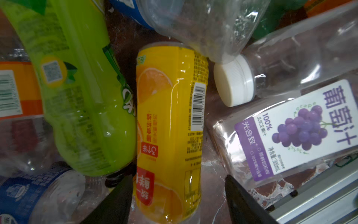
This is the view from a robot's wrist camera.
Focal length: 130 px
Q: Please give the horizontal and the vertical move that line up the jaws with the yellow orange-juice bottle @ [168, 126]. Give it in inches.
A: 0.2 in to the left and 1.5 in up
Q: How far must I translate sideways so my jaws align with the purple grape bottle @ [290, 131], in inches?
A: 3.8 in to the right
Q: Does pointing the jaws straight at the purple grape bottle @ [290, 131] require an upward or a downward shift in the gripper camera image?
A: up
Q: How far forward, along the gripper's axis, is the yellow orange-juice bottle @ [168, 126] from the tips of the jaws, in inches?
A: approx. 0.6 in
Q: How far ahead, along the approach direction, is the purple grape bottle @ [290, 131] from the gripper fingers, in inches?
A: approx. 1.0 in
